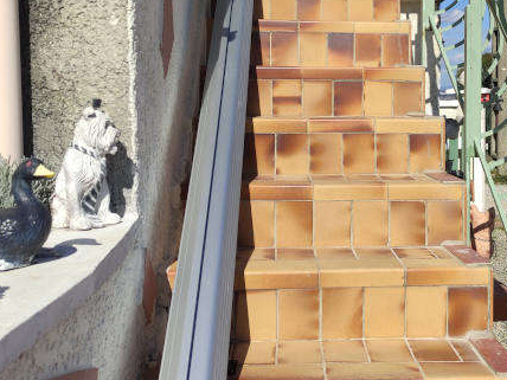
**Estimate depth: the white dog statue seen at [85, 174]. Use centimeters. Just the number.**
173.0

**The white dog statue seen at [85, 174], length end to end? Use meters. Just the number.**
0.341

